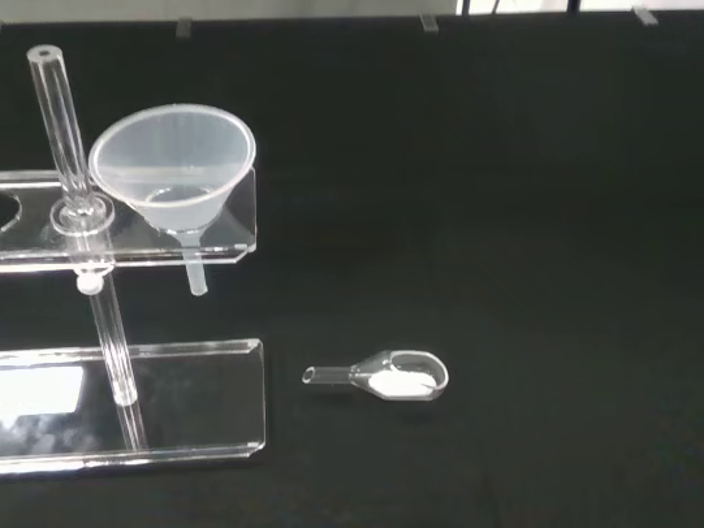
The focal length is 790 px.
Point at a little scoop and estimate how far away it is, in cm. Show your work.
Location: (393, 375)
Opposite edges: (303, 375), (448, 375)
Size in the image = 448 - 303 = 145 px
Real size: about 10.6 cm
Depth = focal length * real size / size in the image = 790 * 10.6 / 145 = 57.8 cm
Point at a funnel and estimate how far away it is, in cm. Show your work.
Location: (171, 160)
Opposite edges: (146, 219), (249, 128)
Size in the image = sqrt((249 - 146)^2 + (219 - 128)^2) = 137 px
Real size: about 7.5 cm
Depth = focal length * real size / size in the image = 790 * 7.5 / 137 = 43.2 cm
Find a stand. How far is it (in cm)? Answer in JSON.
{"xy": [112, 405], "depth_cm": 57.1}
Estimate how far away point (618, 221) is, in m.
0.738
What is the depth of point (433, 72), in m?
0.931
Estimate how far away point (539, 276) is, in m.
0.681
